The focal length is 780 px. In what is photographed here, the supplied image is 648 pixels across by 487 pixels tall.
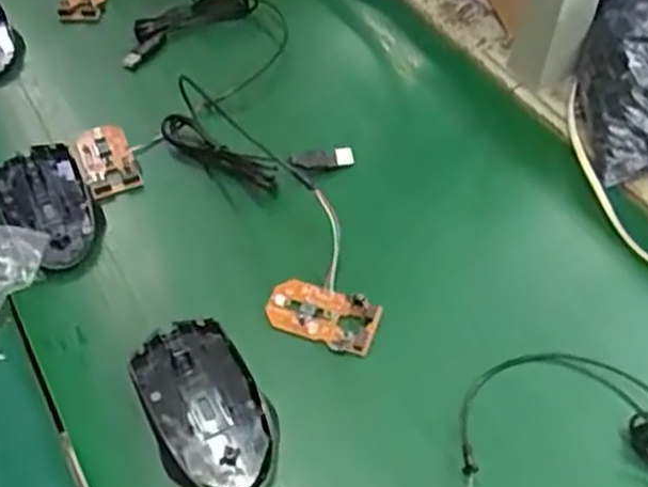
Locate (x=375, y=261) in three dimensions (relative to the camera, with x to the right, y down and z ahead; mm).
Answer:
(44, 15, 678)

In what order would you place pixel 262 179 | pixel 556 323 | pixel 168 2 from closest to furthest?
pixel 262 179 < pixel 556 323 < pixel 168 2

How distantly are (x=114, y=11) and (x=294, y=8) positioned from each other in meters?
0.226

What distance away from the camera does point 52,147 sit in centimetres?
57.6

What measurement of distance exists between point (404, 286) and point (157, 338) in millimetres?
260

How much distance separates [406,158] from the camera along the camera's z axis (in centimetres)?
68.9

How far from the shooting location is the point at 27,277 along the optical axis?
1.583 ft

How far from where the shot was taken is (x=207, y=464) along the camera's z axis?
0.434 m

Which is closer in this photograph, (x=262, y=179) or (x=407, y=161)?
(x=262, y=179)

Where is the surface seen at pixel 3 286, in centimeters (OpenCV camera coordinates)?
(-19.9, 2.7, 47.8)

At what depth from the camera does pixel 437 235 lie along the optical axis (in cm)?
66.5

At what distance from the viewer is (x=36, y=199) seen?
548mm

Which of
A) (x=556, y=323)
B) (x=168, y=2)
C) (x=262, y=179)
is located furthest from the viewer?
(x=168, y=2)

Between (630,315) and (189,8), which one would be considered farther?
(189,8)

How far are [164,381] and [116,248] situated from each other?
0.117 m

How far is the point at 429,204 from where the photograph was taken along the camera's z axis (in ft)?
2.191

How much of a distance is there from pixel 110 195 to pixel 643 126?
1.247 feet

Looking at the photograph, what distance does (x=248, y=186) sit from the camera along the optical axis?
563 millimetres

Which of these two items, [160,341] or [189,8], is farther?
[189,8]

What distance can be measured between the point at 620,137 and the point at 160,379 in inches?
14.02

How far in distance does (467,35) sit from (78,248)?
37.2 cm

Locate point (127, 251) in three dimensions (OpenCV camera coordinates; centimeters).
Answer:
(-13.5, 0.6, 53.2)

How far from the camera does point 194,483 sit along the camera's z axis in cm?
42.9
